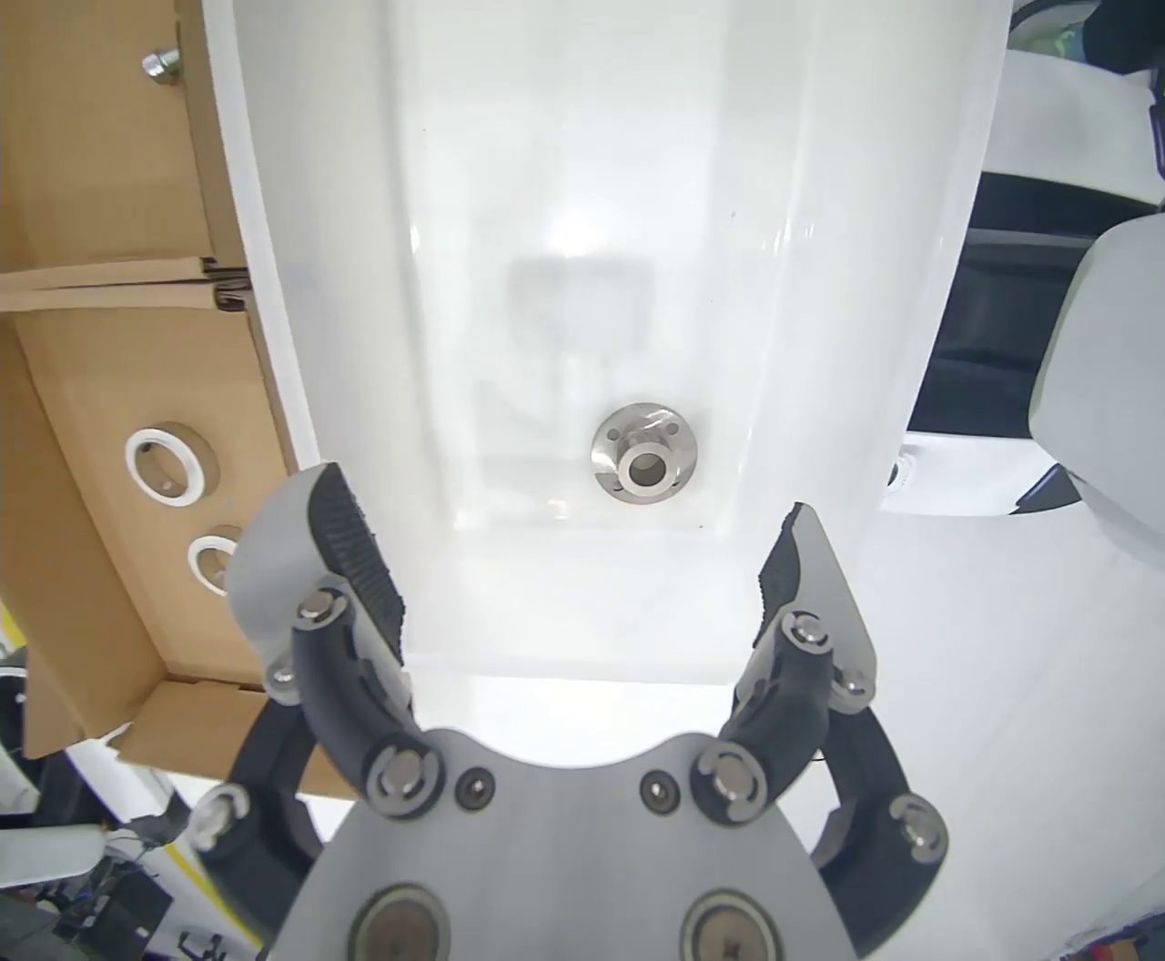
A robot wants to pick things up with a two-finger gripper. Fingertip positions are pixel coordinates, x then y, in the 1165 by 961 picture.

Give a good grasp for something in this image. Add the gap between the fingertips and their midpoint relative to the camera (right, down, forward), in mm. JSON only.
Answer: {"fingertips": [[135, 410], [212, 512]], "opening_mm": 71, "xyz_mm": [-235, -14, 248]}

